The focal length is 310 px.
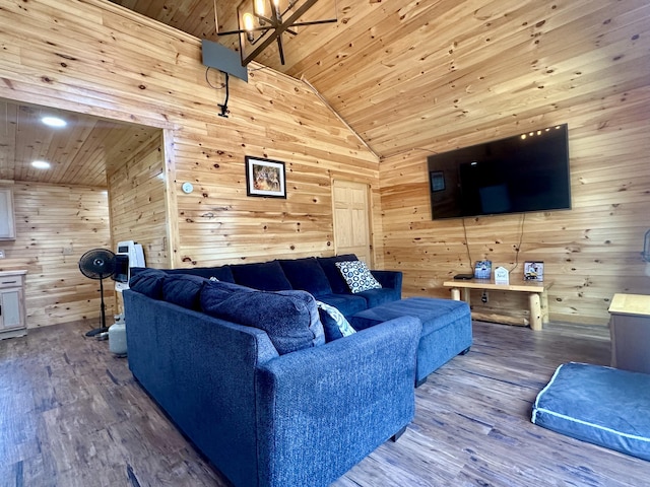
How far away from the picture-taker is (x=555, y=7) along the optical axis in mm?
2557

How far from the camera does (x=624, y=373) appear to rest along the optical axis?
206 cm

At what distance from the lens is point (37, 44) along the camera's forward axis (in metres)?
2.31

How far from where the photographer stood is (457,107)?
3.76 metres

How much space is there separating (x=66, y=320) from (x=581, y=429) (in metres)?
6.45

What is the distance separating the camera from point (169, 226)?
2.93m

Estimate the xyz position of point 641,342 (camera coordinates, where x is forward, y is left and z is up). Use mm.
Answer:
(2057, -2078, -651)

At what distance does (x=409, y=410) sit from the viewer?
5.44 feet

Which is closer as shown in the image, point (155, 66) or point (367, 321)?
point (367, 321)

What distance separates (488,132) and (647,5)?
1.68 m

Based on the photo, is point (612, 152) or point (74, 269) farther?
point (74, 269)

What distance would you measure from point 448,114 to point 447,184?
89 cm

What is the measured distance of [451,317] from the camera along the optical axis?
244 cm

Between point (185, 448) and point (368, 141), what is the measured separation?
4435 mm

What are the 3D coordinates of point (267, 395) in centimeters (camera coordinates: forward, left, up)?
(103, 19, -50)

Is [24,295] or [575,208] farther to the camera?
[24,295]

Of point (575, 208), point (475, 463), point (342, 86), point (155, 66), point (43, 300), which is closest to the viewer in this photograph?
point (475, 463)

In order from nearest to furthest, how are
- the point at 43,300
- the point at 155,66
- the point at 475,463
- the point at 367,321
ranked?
the point at 475,463
the point at 367,321
the point at 155,66
the point at 43,300

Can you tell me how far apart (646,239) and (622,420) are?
2.20 meters

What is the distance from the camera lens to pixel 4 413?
6.84 ft

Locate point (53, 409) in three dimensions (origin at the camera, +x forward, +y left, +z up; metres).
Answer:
(2.12, 1.84, -1.12)

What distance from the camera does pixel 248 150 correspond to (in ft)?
11.6

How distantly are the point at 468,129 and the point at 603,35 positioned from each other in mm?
1508
